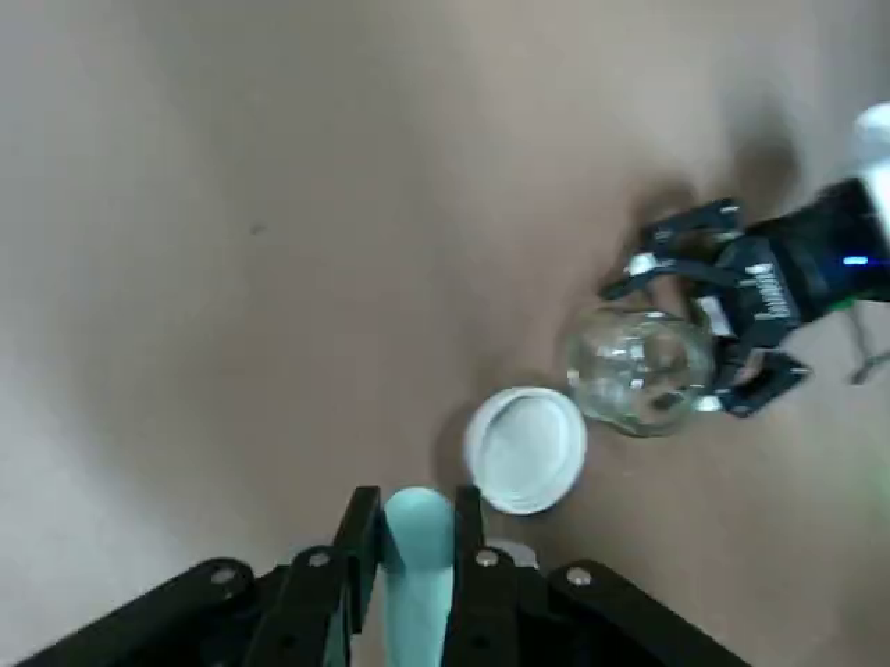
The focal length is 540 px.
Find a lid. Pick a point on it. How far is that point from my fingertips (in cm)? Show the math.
Where the fingertips would meet: at (418, 516), depth ≈ 15.6 cm
Lid: at (526, 434), depth ≈ 35.8 cm
Ahead = object depth − fingertip depth = 35.8 − 15.6 = 20.2 cm
Right of the fingertips ≈ 6.1 cm
Down from the fingertips ≈ 1.1 cm
Straight-line distance = √(ahead² + right² + down²) = √(20.2² + 6.1² + 1.1²) = 21.1 cm
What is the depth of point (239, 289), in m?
0.294
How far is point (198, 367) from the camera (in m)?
0.289
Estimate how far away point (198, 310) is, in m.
0.287
